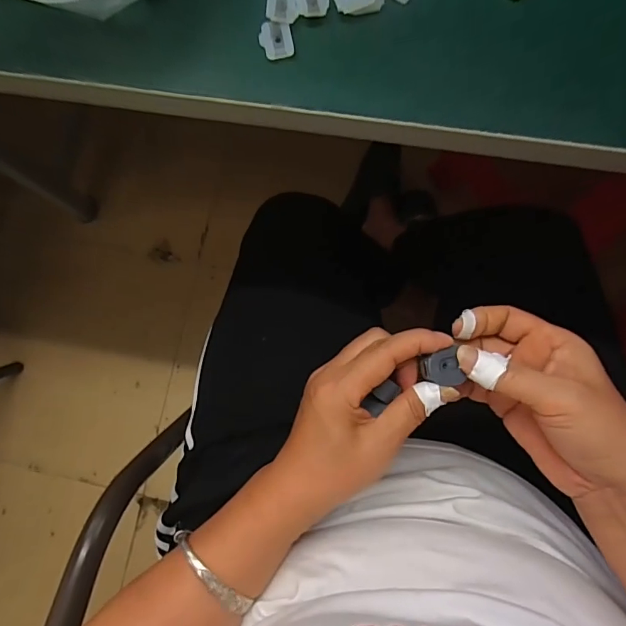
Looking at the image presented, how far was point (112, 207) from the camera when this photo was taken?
1.071m

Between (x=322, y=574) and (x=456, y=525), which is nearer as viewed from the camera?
(x=322, y=574)

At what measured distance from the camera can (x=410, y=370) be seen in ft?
0.942

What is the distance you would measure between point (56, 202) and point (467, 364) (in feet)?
3.016

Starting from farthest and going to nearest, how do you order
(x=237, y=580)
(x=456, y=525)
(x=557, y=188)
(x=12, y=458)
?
(x=12, y=458)
(x=557, y=188)
(x=456, y=525)
(x=237, y=580)

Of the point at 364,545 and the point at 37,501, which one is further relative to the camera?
the point at 37,501

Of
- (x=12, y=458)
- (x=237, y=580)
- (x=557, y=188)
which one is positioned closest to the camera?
(x=237, y=580)

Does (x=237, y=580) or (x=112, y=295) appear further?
(x=112, y=295)

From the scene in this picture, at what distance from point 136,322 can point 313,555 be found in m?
0.818

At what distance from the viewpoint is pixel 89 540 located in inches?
13.62

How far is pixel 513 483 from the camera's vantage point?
355 mm

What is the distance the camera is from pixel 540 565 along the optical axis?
28.3 centimetres

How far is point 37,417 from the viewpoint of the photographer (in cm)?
97.6

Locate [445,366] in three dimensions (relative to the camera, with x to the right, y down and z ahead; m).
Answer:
(0.082, 0.033, 0.276)

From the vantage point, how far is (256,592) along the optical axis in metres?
0.283

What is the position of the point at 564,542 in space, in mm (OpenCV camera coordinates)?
(181, 165, 321)

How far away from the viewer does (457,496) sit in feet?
1.030

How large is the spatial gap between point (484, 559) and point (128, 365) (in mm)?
877

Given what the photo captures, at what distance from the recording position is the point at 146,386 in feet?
3.230

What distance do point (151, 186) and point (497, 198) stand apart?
2.715 feet

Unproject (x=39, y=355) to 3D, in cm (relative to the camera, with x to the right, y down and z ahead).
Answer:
(-60.1, 9.3, 98.1)

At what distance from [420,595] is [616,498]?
12.3 centimetres

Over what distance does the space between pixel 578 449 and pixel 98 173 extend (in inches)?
45.39
